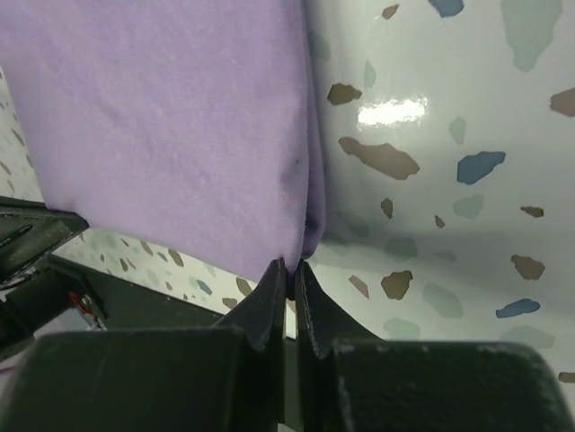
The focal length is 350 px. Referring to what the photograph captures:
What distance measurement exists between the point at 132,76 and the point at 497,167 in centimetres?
16.8

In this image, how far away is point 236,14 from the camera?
0.126 meters

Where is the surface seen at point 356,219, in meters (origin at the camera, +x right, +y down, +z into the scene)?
(0.026, -0.001, 0.151)

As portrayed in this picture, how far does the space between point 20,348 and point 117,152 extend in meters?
0.388

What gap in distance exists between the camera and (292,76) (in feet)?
0.403

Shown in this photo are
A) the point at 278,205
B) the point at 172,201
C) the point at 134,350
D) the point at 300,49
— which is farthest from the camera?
the point at 172,201

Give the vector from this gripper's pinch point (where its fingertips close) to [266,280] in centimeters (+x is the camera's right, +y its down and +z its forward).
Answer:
(-0.8, 0.1, -3.7)

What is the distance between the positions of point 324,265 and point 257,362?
5.26 inches

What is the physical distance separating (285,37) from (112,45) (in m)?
0.106

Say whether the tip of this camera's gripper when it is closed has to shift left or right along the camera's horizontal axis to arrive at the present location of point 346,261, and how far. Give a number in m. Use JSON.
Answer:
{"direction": "right", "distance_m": 0.026}

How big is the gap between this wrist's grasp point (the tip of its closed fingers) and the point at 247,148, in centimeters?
5.2

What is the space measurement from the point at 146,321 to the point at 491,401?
405 mm

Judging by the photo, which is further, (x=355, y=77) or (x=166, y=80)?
(x=166, y=80)

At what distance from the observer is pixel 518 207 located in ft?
0.364

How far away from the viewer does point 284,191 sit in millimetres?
146

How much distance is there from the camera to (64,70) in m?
0.209

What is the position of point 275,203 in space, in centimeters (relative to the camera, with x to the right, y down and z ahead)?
(-0.8, -0.8, 15.3)

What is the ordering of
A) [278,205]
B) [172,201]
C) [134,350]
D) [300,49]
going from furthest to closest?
[172,201], [278,205], [300,49], [134,350]

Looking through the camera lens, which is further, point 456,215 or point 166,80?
point 166,80

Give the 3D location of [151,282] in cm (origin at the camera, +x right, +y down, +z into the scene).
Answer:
(-13.4, 5.7, 32.9)

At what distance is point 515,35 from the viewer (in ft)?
0.295

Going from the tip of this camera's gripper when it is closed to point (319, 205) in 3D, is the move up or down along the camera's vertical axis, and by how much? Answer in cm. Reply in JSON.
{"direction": "up", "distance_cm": 2.4}

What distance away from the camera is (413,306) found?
0.519ft

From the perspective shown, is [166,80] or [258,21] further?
[166,80]

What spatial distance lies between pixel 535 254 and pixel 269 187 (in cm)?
10.1

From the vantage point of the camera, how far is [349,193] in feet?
0.481

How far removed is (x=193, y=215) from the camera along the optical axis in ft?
0.639
